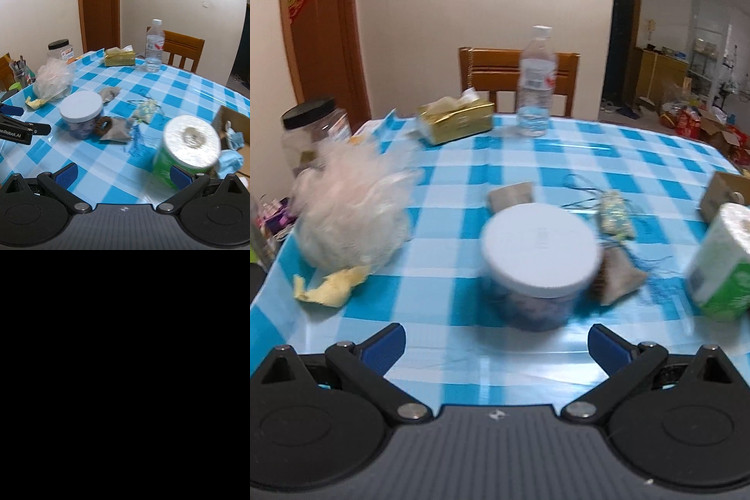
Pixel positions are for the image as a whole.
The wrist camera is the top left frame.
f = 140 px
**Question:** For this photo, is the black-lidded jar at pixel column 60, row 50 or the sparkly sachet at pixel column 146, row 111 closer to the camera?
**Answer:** sparkly sachet

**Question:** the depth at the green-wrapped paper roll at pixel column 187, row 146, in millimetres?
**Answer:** 188

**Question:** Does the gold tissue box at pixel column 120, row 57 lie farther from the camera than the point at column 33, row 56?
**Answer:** No

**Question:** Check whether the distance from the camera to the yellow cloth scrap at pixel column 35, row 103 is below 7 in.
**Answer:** No

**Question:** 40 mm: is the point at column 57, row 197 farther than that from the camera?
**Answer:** Yes

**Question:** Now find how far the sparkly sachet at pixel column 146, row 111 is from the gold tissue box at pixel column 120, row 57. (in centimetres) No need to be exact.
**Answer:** 33

